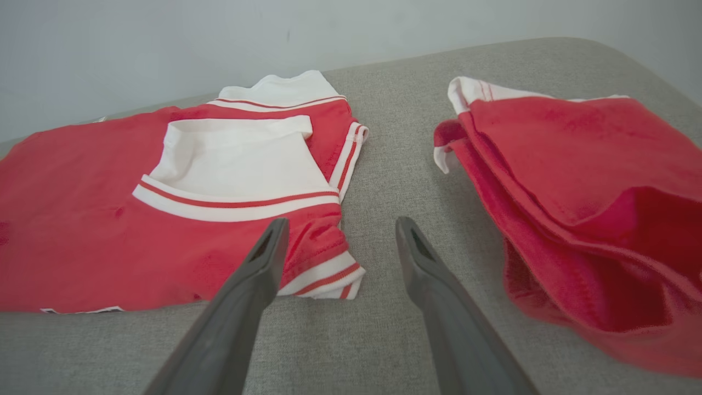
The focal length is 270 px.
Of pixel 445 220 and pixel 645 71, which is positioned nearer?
pixel 445 220

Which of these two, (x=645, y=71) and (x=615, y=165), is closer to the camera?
(x=615, y=165)

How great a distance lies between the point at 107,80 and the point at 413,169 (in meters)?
0.584

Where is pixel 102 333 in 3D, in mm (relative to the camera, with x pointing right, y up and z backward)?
(-148, -82, -153)

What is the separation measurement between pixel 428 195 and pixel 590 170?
0.278 feet

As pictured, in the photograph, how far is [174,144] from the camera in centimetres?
19.8

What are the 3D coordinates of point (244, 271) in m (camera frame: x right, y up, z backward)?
(-0.030, -0.022, -0.077)

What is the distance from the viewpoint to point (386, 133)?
22.2 cm

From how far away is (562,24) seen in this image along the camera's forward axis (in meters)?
0.421

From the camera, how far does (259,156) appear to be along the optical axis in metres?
0.202

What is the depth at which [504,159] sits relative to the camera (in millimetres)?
114

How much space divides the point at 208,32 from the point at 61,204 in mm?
330

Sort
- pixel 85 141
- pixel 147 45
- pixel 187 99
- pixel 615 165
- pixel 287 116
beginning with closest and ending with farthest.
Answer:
pixel 615 165 < pixel 287 116 < pixel 85 141 < pixel 187 99 < pixel 147 45

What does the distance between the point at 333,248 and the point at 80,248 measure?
19.2cm

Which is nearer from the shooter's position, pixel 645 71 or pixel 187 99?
pixel 645 71

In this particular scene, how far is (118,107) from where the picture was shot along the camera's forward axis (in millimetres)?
504

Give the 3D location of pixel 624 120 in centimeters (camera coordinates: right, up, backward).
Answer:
(15.5, 4.2, -14.4)

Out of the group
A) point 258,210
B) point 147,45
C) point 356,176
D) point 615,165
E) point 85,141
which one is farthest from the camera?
point 147,45

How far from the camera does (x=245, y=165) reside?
0.200m

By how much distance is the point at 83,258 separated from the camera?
0.180 m

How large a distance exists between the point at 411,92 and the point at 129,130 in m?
0.306

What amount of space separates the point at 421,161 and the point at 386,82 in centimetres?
12.7

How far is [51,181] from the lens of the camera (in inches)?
9.82
